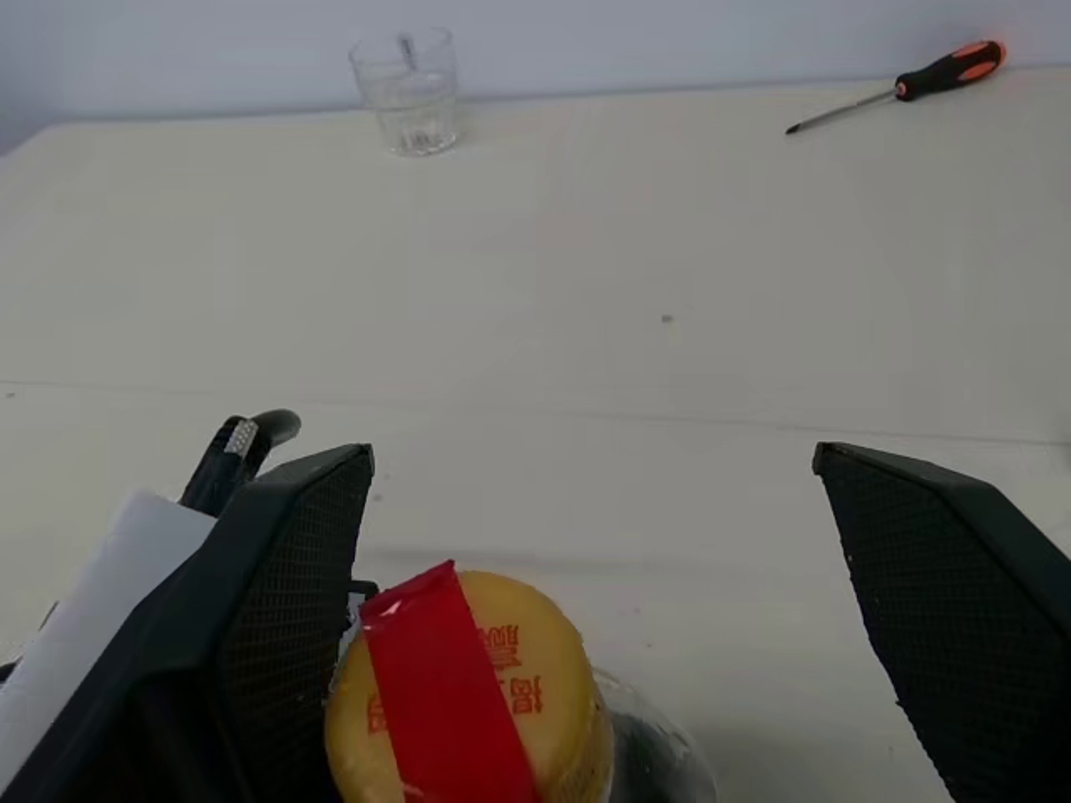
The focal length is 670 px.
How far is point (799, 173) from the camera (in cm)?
44.1
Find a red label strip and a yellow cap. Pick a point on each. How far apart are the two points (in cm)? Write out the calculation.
Red label strip: pixel (459, 751), depth ≈ 7.4 cm
Yellow cap: pixel (532, 644), depth ≈ 8.4 cm
Offset in the image plane ≈ 1.2 cm
Depth offset = 8.4 − 7.4 = 1.0 cm
Straight-line distance = √(offset in the image plane² + depth offset²) = √(1.2² + 1.0²) = 1.6 cm
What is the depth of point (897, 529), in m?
0.082
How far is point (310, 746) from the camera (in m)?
0.072
